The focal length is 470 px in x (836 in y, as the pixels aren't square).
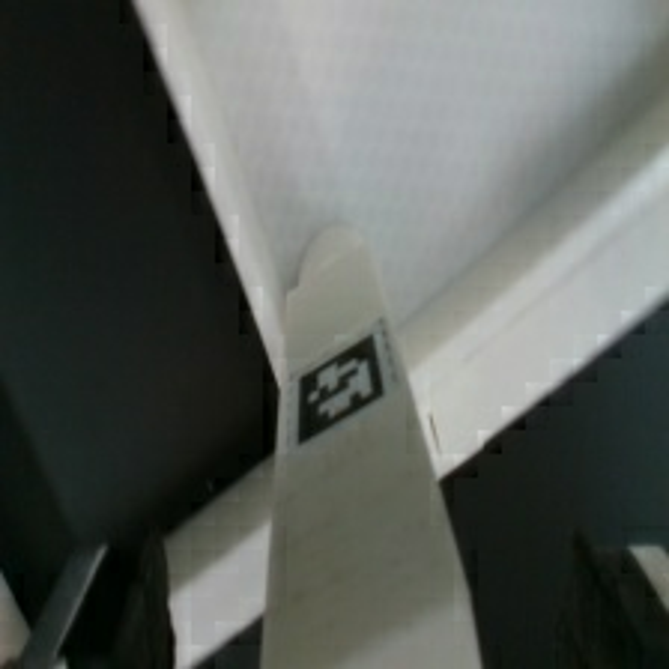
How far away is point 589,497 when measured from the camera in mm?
221

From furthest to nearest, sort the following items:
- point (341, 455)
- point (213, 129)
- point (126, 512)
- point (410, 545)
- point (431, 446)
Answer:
point (126, 512) > point (431, 446) > point (213, 129) > point (341, 455) > point (410, 545)

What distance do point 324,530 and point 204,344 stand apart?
0.123m

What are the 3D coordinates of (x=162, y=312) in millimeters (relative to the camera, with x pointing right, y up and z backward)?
(-71, 4, -190)

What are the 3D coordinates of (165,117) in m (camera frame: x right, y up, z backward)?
(-0.064, 0.044, -0.175)

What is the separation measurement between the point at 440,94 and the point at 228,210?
0.082 meters

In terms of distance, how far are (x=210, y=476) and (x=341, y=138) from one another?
3.95 inches

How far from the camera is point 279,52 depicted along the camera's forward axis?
16.9 centimetres

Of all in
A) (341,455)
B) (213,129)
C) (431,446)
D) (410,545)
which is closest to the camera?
(410,545)

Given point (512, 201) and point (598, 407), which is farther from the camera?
point (598, 407)

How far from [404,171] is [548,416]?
0.093 metres

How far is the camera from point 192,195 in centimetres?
18.1

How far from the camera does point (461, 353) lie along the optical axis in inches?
6.75

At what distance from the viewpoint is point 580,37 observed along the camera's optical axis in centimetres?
17.5

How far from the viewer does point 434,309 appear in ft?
0.611

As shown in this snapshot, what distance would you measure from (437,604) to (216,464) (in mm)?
156

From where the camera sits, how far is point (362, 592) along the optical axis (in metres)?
0.072

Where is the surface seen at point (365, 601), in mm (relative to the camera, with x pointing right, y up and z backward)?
(4, -23, -71)

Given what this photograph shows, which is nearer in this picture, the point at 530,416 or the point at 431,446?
the point at 431,446

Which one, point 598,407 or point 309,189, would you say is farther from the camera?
point 598,407

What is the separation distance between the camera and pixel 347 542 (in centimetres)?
8.0

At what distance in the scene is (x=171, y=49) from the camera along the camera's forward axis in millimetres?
144

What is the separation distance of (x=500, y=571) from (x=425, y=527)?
170 millimetres
